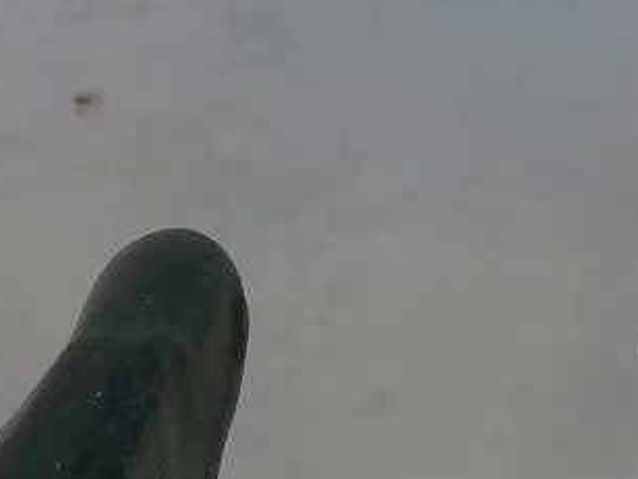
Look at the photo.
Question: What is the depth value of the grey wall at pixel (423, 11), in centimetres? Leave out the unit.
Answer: 45.1

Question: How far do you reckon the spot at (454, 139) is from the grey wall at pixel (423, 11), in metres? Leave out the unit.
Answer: 0.078

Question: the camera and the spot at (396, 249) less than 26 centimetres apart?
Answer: no

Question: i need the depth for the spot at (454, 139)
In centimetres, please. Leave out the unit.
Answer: 48.9

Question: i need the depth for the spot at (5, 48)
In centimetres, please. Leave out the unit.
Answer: 48.4

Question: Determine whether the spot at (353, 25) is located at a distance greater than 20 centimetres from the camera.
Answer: yes

